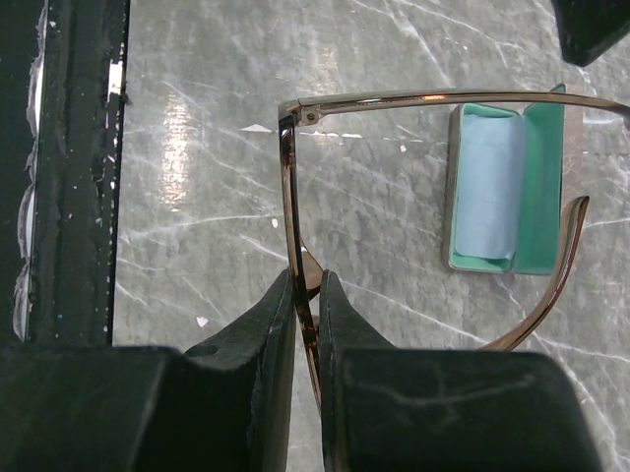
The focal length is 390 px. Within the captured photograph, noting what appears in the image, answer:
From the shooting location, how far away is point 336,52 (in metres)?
0.369

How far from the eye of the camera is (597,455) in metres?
0.029

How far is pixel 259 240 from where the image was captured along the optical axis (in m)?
0.347

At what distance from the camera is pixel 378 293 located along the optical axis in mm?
361

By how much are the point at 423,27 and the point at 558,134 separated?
17.1cm

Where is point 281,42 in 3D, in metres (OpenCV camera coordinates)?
(-0.039, -0.180, 0.361)

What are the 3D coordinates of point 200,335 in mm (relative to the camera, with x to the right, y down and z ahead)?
(-105, 88, 333)

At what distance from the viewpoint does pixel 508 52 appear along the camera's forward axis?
399 millimetres

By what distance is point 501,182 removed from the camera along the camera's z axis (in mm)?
374

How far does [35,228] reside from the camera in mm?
315

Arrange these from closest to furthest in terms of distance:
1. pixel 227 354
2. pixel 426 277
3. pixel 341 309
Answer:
1. pixel 227 354
2. pixel 341 309
3. pixel 426 277

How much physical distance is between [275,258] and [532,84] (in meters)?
0.321

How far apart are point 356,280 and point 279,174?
0.121m

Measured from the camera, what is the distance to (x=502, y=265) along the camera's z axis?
0.369 metres

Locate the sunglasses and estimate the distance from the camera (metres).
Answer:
(289, 187), 0.138 metres

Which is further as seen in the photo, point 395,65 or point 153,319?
point 395,65

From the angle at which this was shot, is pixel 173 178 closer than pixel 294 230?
No

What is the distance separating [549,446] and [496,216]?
376 mm
